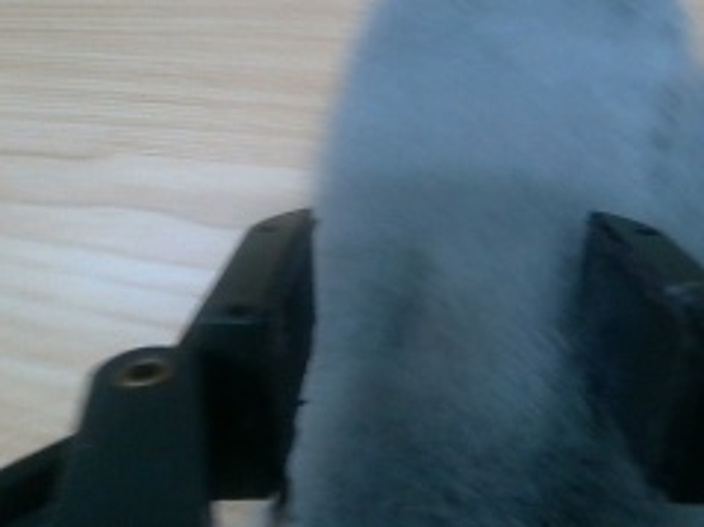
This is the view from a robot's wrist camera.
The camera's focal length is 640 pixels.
### What depth would a depth sensor at the camera report for the mitten at (499, 248)?
1) 5 in
2) 3 in
1

### checking depth order, the surface at (422, 354) or the surface at (142, 304) nearer the camera?
1) the surface at (142, 304)
2) the surface at (422, 354)
2

### What depth does the camera see the surface at (531, 122) at?
1) 13 in
2) 6 in
3) 25 in
4) 3 in
2

